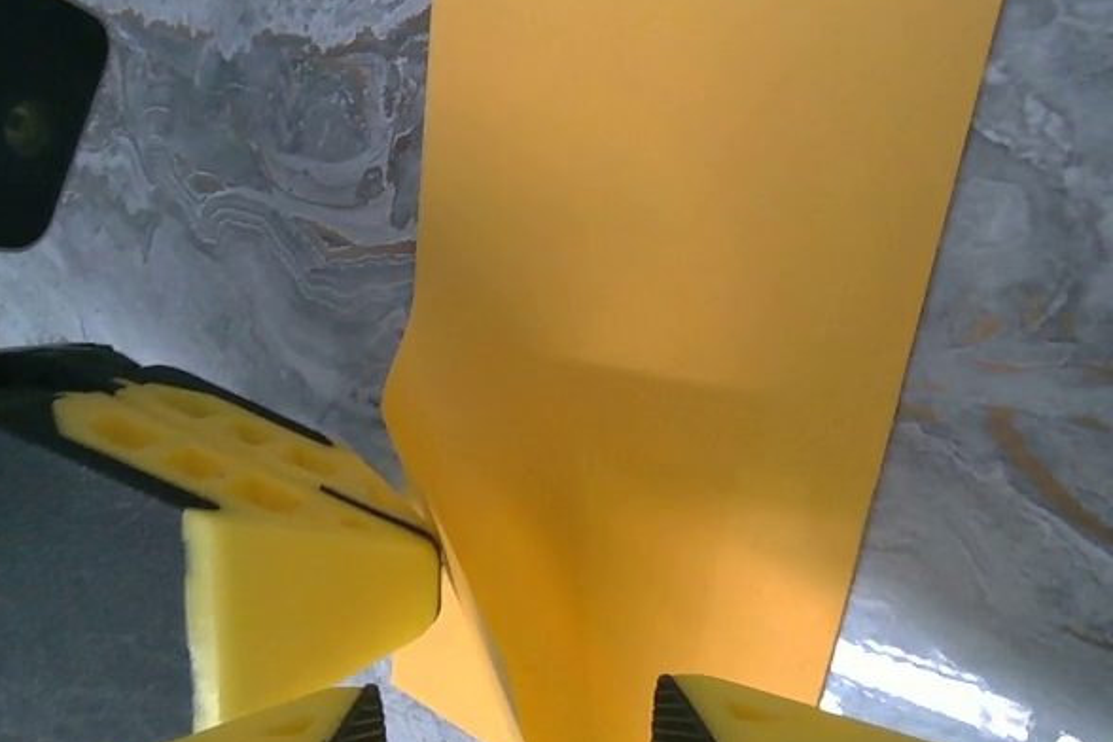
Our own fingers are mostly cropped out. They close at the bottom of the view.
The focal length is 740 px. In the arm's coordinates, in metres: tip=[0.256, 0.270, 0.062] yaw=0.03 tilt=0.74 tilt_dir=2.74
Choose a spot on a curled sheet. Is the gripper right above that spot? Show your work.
Curled sheet: pixel (697, 320)
Where the gripper would land: (686, 602)
Error right in the picture ≈ 0.002 m
Error up in the picture ≈ 0.048 m
Picture right, in the arm's axes = (cos(yaw), sin(yaw)) = (cos(0.03), sin(0.03)) = (1.000, 0.030)
Picture up, in the arm's axes = (-sin(yaw), cos(yaw)) = (-0.030, 1.000)
Move = error right × picture right + error up × picture up = 0.002 × (1.000, 0.030) + 0.048 × (-0.030, 1.000) = (0.001, 0.048) m
New position = tip + move = (0.256, 0.270) + (0.001, 0.048) = (0.257, 0.318) m
Distance to move = √(0.001² + 0.048²) = 0.048 m
Lined up (within 0.02 m)? 0.048 ≥ 0.02, so no
